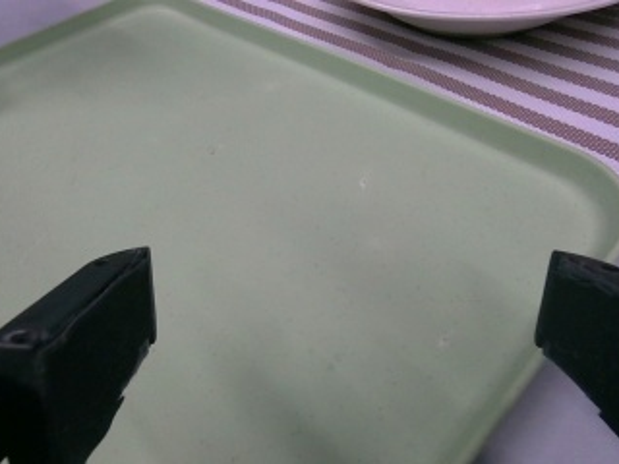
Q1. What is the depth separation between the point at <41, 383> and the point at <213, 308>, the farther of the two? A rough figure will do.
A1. 10 centimetres

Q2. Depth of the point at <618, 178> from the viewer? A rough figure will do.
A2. 16 centimetres

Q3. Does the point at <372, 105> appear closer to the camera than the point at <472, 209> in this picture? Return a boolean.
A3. false

